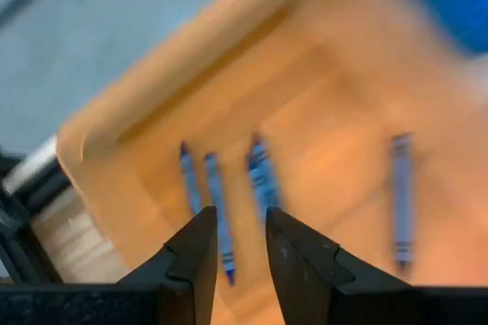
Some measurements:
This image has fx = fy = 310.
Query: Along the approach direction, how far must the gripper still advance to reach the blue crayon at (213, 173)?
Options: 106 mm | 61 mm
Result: 106 mm
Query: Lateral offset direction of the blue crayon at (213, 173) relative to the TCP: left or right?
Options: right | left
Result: left
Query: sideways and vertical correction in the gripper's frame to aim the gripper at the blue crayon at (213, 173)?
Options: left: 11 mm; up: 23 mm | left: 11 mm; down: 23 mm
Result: left: 11 mm; down: 23 mm
